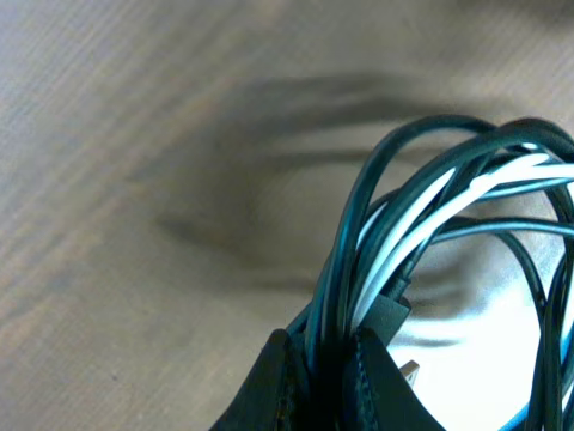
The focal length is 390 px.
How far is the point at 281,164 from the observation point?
0.680 feet

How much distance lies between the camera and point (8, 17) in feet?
0.829

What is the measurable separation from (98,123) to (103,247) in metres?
0.071

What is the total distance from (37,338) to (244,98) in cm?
18.2

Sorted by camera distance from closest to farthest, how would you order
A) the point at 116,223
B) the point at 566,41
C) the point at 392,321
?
the point at 392,321 → the point at 566,41 → the point at 116,223

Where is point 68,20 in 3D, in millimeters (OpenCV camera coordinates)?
(-128, -115, 242)

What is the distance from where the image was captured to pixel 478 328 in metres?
0.181

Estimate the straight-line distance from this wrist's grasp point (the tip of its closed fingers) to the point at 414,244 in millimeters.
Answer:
35

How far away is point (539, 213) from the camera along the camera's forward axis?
0.172 m

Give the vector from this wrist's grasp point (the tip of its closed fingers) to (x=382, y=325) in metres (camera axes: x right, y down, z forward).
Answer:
(0.016, -0.005, 0.005)

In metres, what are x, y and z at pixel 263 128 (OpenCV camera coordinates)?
(-0.012, -0.046, 0.210)

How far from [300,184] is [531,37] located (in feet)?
0.448

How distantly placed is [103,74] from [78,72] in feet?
0.055

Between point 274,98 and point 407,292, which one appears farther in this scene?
point 274,98

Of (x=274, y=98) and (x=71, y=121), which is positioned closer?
(x=274, y=98)

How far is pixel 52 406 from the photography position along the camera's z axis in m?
0.234

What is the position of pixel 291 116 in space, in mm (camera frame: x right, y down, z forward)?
(3, -52, 207)

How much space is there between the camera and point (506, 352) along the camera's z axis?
17.7 cm

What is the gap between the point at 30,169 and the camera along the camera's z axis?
245mm

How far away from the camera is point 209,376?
212 millimetres

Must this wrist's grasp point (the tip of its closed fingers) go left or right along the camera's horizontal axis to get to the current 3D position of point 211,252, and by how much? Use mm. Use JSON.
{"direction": "left", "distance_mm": 49}

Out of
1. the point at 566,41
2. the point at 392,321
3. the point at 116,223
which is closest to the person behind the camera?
the point at 392,321

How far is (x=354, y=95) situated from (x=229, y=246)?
10.3 centimetres

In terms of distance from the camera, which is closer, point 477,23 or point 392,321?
point 392,321

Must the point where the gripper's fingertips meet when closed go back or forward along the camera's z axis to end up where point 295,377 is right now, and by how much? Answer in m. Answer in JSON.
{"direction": "back", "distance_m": 0.017}

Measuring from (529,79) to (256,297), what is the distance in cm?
17.7

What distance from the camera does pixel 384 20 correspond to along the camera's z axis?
197 mm
